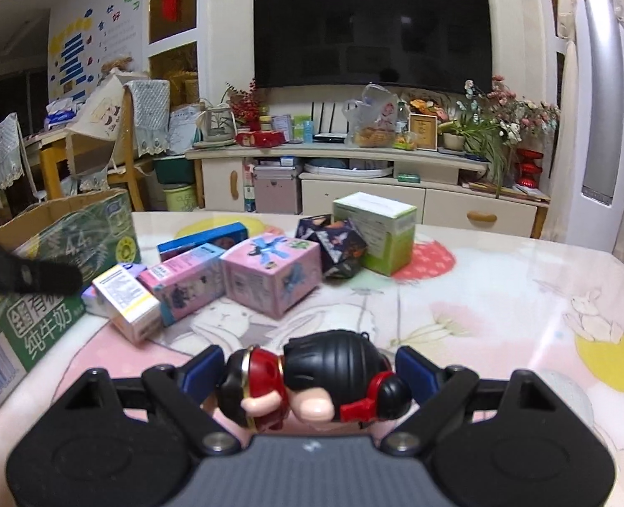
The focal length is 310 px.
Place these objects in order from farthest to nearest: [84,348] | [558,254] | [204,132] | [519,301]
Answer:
1. [204,132]
2. [558,254]
3. [519,301]
4. [84,348]

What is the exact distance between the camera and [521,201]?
1.083 metres

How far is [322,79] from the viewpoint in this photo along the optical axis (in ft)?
4.382

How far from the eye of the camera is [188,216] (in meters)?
0.511

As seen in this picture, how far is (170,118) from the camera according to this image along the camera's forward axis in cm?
155.7

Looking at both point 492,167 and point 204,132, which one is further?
point 204,132

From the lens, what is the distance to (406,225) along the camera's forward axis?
0.309 m

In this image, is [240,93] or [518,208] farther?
[240,93]

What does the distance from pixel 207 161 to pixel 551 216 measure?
1.591m

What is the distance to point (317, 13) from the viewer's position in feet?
3.884

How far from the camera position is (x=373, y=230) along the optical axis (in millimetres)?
312

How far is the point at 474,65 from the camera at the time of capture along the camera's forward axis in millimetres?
1114

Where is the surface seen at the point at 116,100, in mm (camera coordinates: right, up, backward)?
(-958, 780, -1179)

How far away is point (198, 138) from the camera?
1.530 meters

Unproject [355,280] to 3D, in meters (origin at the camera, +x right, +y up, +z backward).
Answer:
(0.044, -0.028, -0.313)

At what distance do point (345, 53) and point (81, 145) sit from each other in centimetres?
139.1

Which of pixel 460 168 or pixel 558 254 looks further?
pixel 460 168

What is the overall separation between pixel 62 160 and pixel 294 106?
1276 millimetres

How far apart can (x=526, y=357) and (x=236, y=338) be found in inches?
9.51

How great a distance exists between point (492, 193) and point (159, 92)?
1718 millimetres

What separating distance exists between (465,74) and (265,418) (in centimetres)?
156.3

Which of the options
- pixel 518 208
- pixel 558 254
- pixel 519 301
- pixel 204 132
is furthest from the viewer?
pixel 204 132

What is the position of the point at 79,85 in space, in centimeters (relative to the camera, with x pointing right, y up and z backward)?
(-184.5, 139.1, -168.3)
